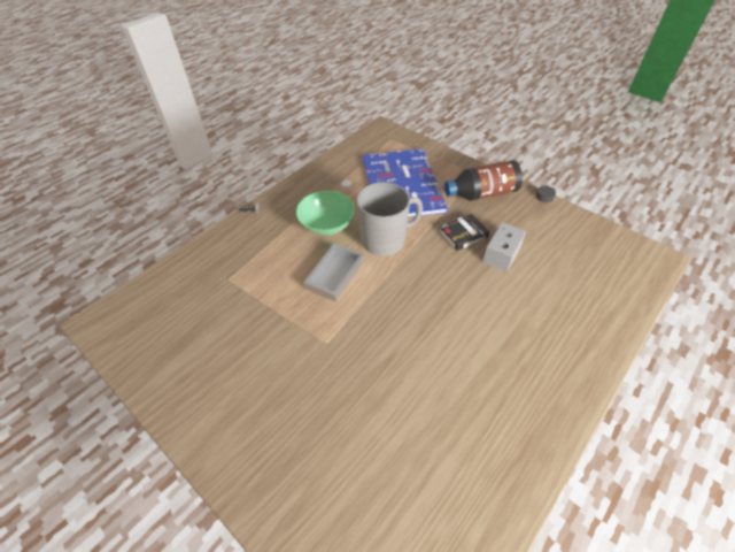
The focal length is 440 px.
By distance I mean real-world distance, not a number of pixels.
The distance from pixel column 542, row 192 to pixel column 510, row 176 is 8.0 centimeters.
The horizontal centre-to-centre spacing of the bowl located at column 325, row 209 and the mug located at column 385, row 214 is 10.8 centimeters.
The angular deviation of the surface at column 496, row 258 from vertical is 1 degree.
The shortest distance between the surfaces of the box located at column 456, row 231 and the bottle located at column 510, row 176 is 3.3 centimeters.
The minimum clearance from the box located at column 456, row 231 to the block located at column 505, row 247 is 1.4 centimeters.
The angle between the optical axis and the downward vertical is 39 degrees.
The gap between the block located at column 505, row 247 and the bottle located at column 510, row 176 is 8.5 centimeters.
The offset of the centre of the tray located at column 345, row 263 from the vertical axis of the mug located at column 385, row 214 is 11.5 centimeters.
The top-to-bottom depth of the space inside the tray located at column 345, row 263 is 1.4 centimeters.
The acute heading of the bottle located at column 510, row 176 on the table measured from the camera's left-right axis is 15 degrees.
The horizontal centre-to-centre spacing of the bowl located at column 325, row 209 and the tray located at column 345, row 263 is 12.0 centimeters.
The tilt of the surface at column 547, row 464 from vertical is 90 degrees.
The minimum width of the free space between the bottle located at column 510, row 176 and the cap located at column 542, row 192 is 3.7 centimeters.
